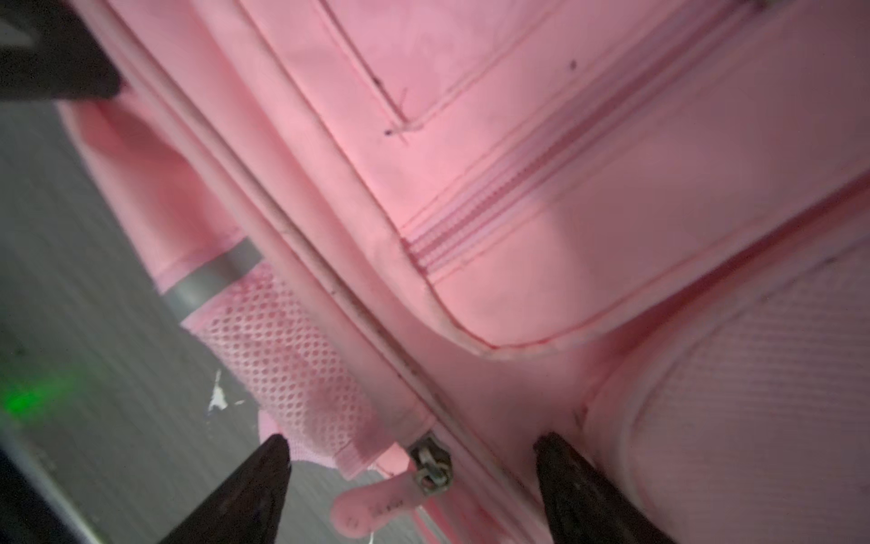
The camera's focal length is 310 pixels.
1. sideways + vertical offset from gripper axis to the zip slider at (385, 495)
left: 1.6 cm and down: 0.7 cm
2. Distance of the zip slider at (385, 495) from the lens?
9.0 cm
